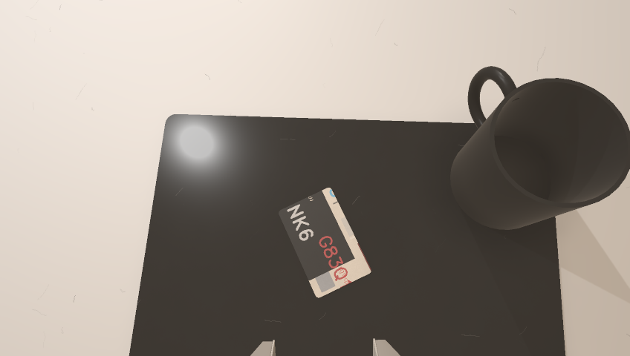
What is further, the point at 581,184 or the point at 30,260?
the point at 30,260

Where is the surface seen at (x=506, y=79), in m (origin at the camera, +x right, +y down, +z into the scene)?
(0.138, -0.071, 0.307)

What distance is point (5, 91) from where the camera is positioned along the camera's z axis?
45.0 centimetres

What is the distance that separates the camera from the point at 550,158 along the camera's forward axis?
0.37 metres

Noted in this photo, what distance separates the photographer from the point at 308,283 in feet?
1.24

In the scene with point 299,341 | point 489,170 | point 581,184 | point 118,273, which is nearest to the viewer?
point 489,170

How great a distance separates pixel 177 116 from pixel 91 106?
0.09 metres

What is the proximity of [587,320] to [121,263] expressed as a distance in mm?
411

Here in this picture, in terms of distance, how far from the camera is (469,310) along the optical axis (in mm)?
362

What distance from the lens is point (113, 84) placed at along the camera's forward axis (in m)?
0.44

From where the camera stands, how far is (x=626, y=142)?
0.28m

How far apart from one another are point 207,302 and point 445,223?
0.22 m

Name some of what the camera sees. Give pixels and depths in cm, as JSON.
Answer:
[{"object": "mug", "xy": [538, 151], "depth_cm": 38.4}, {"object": "card", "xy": [324, 242], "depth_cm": 38.4}]

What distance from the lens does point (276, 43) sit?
0.44 m

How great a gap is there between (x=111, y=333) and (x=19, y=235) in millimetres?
135

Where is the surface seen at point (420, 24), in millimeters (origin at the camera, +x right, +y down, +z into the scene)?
(107, -157, 434)

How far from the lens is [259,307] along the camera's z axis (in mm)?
375

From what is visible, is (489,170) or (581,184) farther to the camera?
(581,184)
